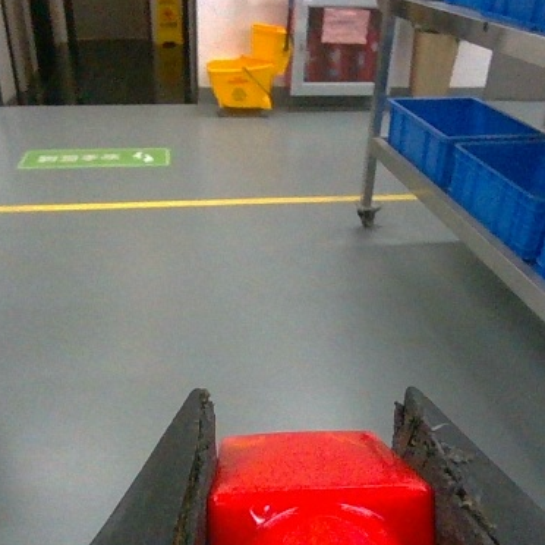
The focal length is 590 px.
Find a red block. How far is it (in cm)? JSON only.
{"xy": [323, 523], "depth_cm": 7.6}
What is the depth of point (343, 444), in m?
0.093
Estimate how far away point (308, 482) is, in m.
0.081
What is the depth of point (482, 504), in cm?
6.9
